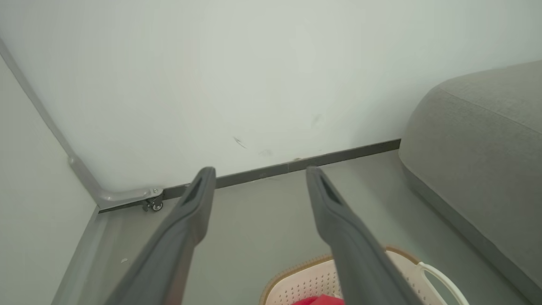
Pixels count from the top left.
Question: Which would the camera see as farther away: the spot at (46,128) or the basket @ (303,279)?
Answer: The spot at (46,128).

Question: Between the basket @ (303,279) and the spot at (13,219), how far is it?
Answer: 23.9 in.

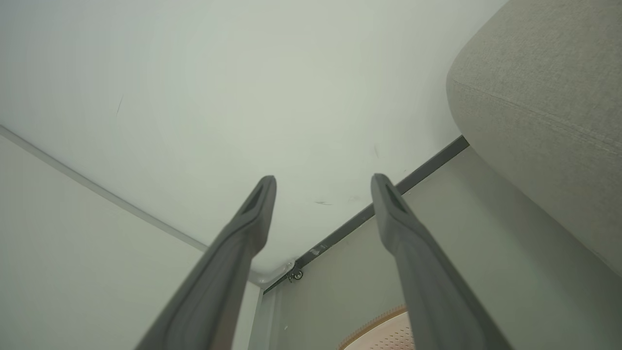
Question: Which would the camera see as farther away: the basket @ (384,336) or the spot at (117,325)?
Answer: The spot at (117,325).

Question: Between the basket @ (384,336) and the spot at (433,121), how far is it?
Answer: 22.7 in.

